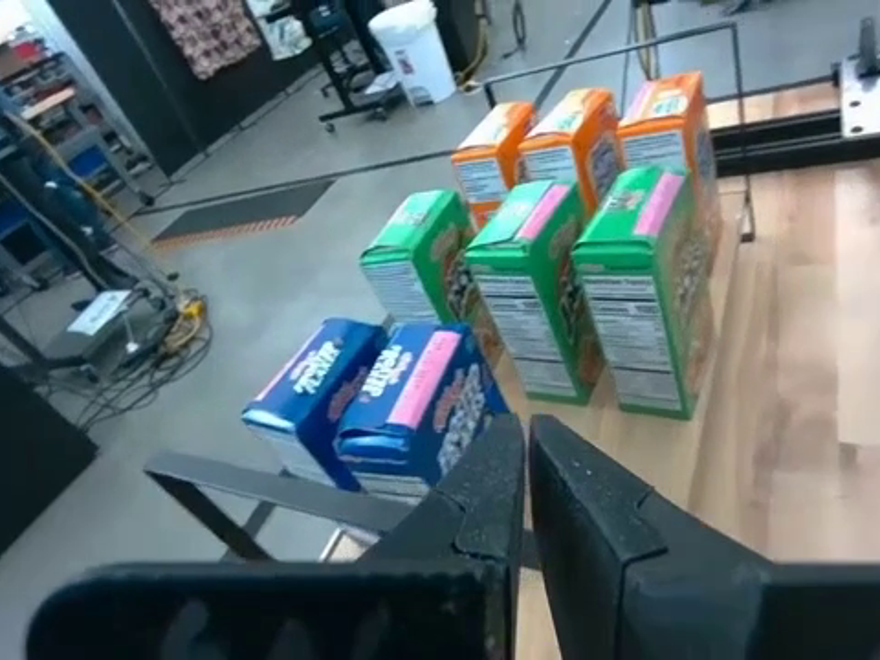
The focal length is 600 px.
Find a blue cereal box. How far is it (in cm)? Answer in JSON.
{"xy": [422, 409], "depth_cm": 24.2}
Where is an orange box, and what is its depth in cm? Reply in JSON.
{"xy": [569, 149], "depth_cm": 39.7}
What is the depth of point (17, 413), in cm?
204.2
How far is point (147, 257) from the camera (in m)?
3.814
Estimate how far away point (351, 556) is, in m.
0.352
